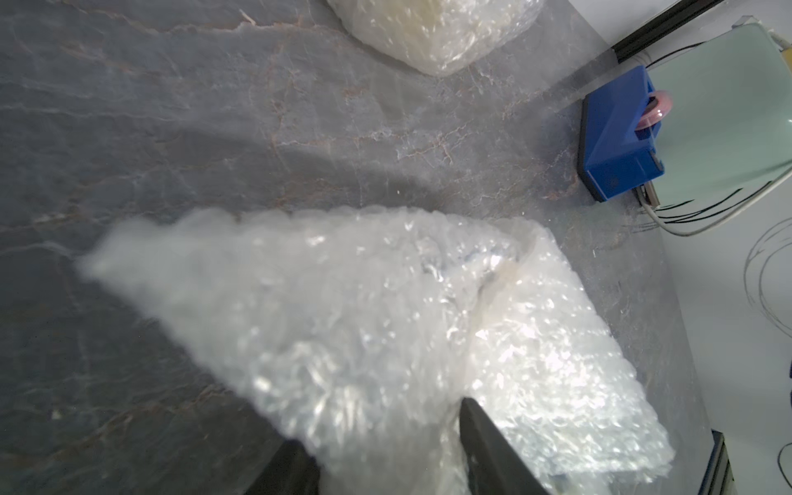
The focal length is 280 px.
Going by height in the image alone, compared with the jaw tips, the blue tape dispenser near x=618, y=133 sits higher.
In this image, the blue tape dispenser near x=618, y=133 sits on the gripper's right.
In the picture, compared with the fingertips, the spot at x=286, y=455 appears lower.
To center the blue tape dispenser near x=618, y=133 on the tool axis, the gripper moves 26 cm to the right and 6 cm up.
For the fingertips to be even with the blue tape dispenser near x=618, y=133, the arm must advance 27 cm.
